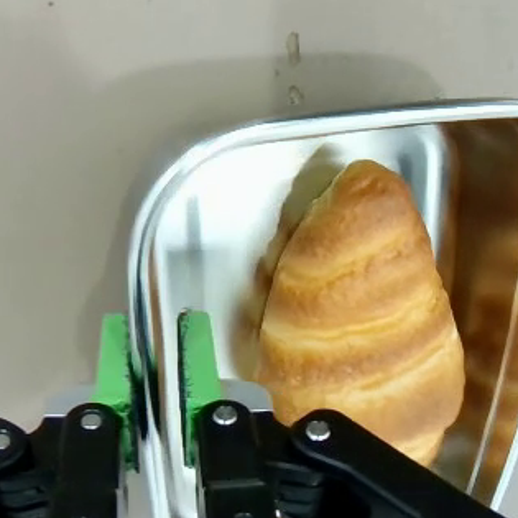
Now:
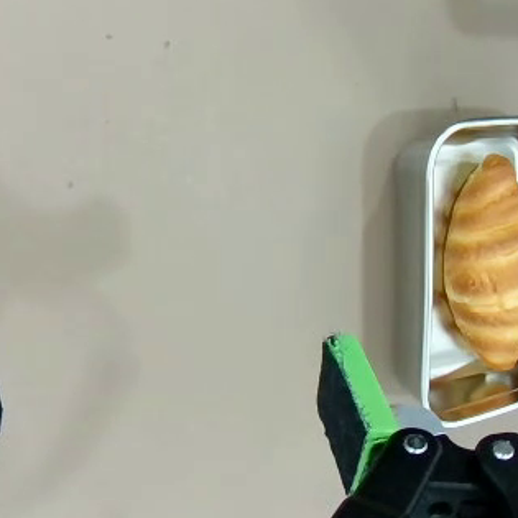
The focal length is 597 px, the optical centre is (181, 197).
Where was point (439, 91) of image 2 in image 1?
[257, 16]
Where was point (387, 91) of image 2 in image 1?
[124, 21]
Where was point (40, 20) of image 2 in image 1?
out of view
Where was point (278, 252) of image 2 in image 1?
out of view
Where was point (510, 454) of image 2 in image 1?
on the gripper
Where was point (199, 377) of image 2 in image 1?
out of view
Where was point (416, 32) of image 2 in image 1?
out of view
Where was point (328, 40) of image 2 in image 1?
out of view
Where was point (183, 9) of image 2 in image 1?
out of view
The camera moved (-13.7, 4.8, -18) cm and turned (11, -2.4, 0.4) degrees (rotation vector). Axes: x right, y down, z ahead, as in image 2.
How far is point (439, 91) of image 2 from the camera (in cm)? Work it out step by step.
In image 1: (257, 16)
Lens distortion: too large to triangulate
Estimated depth ~ 35.7 cm
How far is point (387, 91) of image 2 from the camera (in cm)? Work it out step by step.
In image 1: (124, 21)
Lens distortion: too large to triangulate
Estimated depth ~ 35.2 cm
